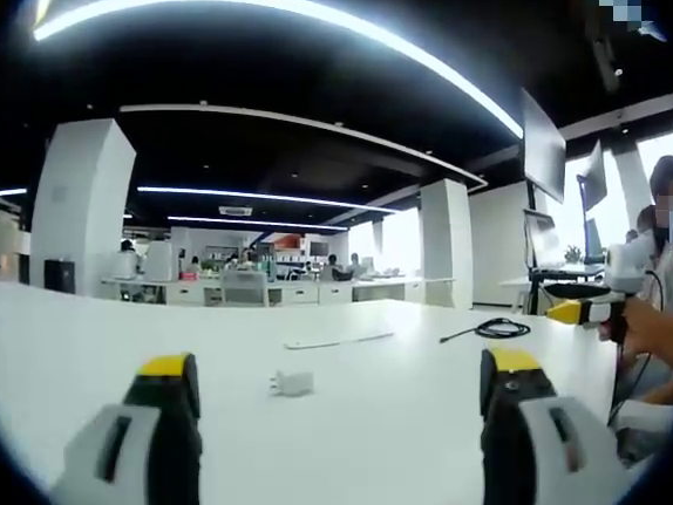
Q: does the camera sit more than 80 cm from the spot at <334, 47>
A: Yes.
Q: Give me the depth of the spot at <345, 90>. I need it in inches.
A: Close to 89.8 in.
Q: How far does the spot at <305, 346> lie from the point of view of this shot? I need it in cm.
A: Depth: 54.2 cm.
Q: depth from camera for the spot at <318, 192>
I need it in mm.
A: I'd say 5292 mm.
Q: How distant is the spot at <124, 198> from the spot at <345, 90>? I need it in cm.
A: roughly 317.2 cm
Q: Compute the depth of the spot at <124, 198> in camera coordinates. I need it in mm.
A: About 2383 mm from the camera.
